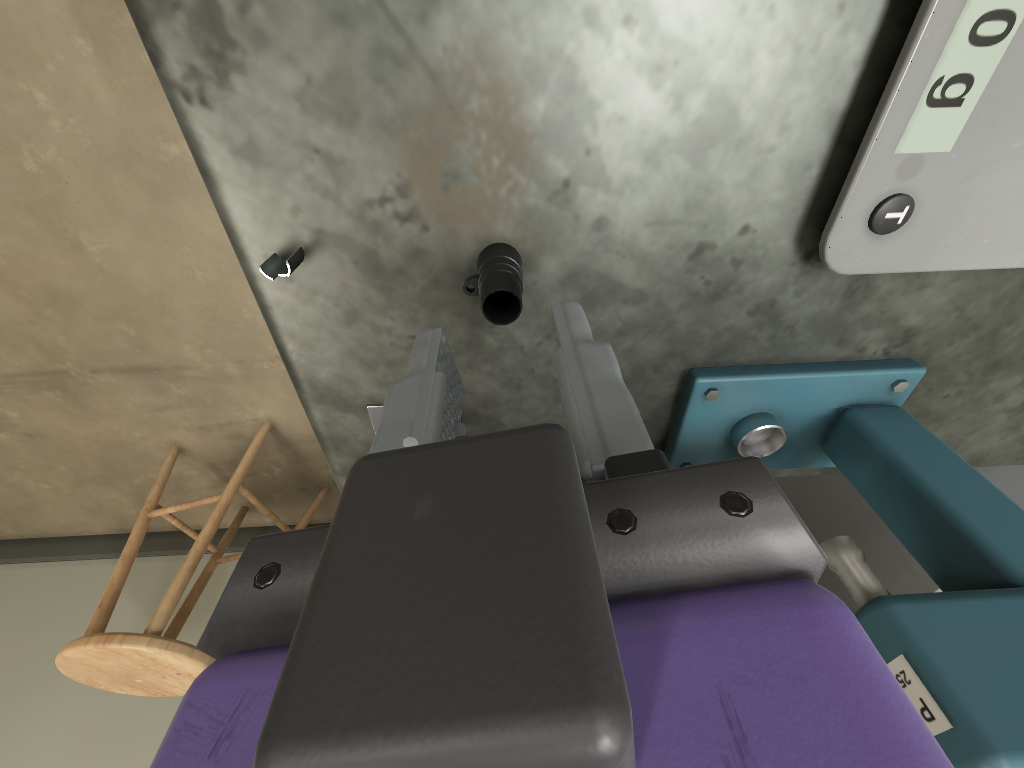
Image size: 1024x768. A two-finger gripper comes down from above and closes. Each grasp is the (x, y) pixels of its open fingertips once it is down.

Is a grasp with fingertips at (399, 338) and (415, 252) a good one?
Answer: No

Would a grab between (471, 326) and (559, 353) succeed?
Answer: No

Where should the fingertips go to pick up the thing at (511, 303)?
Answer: [[469, 236], [531, 308]]

